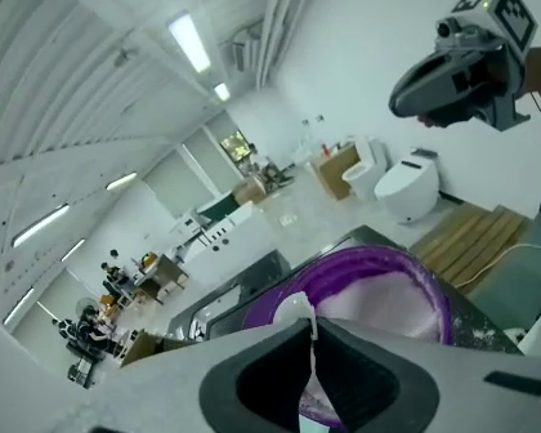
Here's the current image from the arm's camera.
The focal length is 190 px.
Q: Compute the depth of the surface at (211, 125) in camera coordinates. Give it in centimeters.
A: about 496.9 centimeters
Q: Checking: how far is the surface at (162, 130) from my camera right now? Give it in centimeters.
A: about 399.6 centimeters
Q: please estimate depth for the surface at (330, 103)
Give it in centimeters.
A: about 272.3 centimeters
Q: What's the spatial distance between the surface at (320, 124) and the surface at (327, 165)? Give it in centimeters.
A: about 155.3 centimeters
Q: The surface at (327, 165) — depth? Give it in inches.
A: about 101.2 inches
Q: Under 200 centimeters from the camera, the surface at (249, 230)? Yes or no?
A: no
